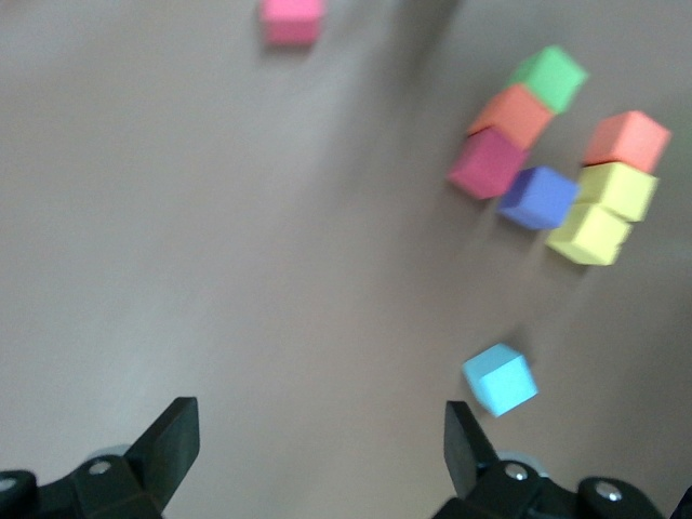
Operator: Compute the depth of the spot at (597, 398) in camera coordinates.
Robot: ~62.5 cm
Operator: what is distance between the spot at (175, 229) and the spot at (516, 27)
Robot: ~51.8 cm
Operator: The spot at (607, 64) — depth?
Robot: ~58.3 cm
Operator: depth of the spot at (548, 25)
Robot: ~56.5 cm
